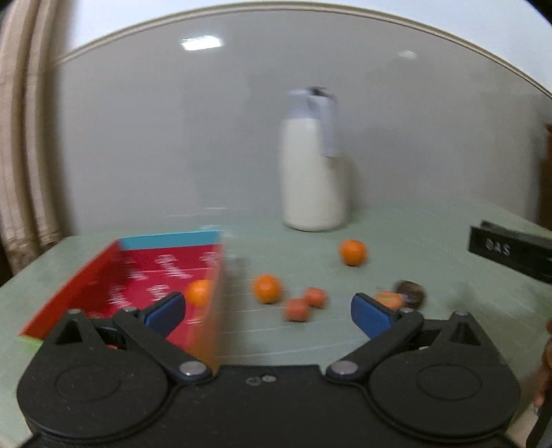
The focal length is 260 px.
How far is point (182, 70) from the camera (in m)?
0.497
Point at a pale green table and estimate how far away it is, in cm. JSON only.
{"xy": [460, 287], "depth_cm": 24.5}
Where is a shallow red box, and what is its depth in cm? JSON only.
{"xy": [103, 276], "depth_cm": 28.3}
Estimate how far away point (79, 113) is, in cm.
49.8
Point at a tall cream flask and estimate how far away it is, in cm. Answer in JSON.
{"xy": [312, 179], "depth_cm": 44.0}
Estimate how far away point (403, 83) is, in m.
0.527
